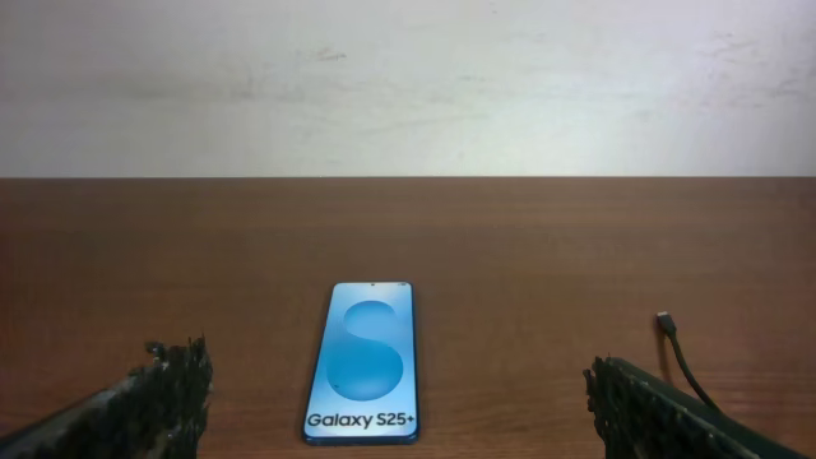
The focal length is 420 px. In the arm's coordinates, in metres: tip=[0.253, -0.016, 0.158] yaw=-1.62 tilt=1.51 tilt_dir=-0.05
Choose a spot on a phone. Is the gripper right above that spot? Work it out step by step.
Phone: at (364, 400)
Where the gripper would land: below the picture
Gap right in the picture ≈ -0.029 m
Gap up in the picture ≈ 0.118 m
Picture right, in the arm's axes = (cos(yaw), sin(yaw)) = (cos(-1.62), sin(-1.62)) = (-0.049, -0.999)
Picture up, in the arm's axes = (-sin(yaw), cos(yaw)) = (0.999, -0.049)
Move = gap right × picture right + gap up × picture up = -0.029 × (-0.049, -0.999) + 0.118 × (0.999, -0.049) = (0.119, 0.023) m
Goal = tip + move = (0.253, -0.016) + (0.119, 0.023) = (0.372, 0.007) m
Length of the move = √(0.119² + 0.023²) = 0.121 m
Lined up (within 0.02 m)? 0.121 ≥ 0.02, so no
